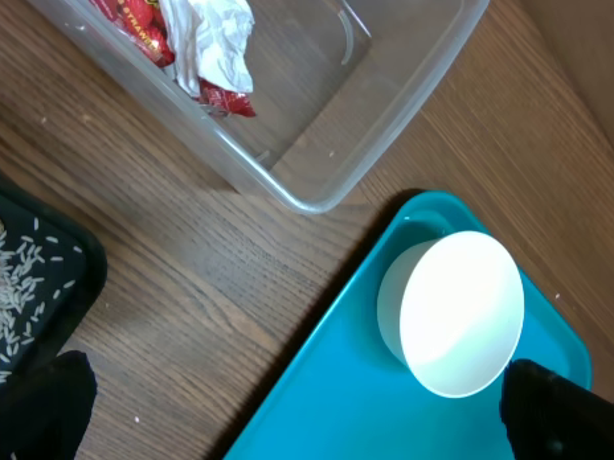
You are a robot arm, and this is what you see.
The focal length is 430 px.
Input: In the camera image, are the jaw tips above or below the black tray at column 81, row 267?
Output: The jaw tips appear below the black tray at column 81, row 267 in the camera image.
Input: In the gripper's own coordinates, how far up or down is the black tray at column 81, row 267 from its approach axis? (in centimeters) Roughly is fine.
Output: In the gripper's own frame, the vertical correction needed to align with the black tray at column 81, row 267 is 6cm down.
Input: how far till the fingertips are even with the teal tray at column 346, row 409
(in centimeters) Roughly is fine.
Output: For the fingertips to be even with the teal tray at column 346, row 409, the arm must advance 16cm.
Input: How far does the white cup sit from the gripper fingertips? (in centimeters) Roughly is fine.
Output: The white cup is located 28cm from the end effector's fingertips.
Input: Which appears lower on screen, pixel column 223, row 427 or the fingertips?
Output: In the image, pixel column 223, row 427 appears lower than the fingertips.
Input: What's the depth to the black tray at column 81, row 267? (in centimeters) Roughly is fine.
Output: The picture puts the black tray at column 81, row 267 at a depth of 24cm.
